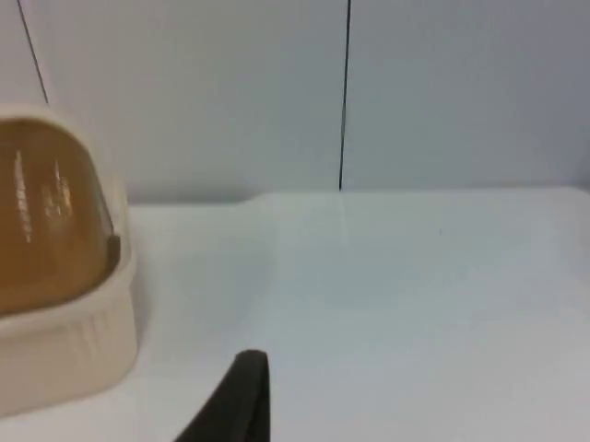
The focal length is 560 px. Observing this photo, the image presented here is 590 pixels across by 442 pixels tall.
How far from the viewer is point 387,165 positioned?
836 mm

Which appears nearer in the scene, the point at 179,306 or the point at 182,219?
the point at 179,306

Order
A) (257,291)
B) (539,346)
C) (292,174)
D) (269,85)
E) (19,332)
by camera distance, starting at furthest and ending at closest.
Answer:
(292,174), (269,85), (257,291), (539,346), (19,332)

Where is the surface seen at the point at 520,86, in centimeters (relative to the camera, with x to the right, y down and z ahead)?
(30.4, -20.4, 76.3)

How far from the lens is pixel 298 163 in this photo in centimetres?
82.9

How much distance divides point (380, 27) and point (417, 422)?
470mm

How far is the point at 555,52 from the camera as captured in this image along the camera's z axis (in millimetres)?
734

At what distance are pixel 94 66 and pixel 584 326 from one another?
666mm

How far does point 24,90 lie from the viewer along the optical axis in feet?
2.443

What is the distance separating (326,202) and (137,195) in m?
0.287

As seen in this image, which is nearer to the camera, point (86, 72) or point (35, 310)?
point (35, 310)

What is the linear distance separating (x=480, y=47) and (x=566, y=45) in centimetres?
11.1

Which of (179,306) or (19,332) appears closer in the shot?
(19,332)

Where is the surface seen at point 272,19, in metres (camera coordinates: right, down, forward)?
(-0.026, -0.268, 0.696)

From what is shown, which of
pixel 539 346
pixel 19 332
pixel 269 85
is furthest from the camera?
pixel 269 85

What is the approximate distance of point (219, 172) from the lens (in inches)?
32.92

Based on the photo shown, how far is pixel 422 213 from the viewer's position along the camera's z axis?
2.669 ft

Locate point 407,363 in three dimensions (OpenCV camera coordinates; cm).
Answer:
(11.8, 13.1, 58.3)

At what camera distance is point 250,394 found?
0.093 m

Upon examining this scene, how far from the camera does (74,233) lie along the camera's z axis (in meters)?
0.483

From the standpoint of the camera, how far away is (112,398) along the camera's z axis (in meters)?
0.550

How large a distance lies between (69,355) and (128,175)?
38.6 cm

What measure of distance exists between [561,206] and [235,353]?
1.751 feet
